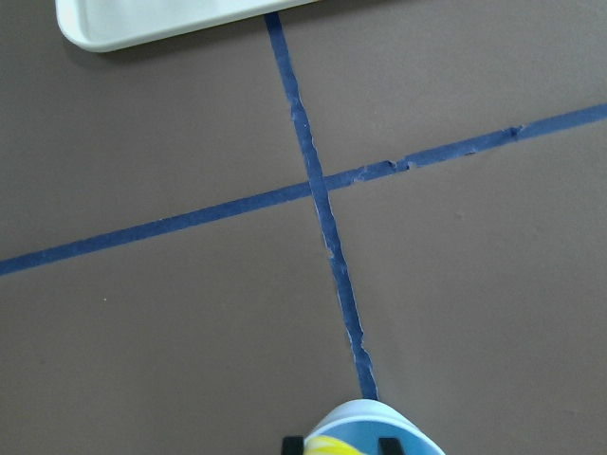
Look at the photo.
[request] How far does the spot at (430, 100) lie from the point of view of this shot? Round it.
[reply] Roughly 28 centimetres from the viewpoint.
[request] How far from the camera would you say the spot at (428, 96) is? Round it.
[reply] 29 centimetres, roughly.
[request] Estimate the distance that separates the spot at (367, 157) and the spot at (428, 96). Round it.
[reply] 6 centimetres or so.
[request] What's the range from the camera to the spot at (229, 216)? Round it.
[reply] Depth: 29 centimetres.
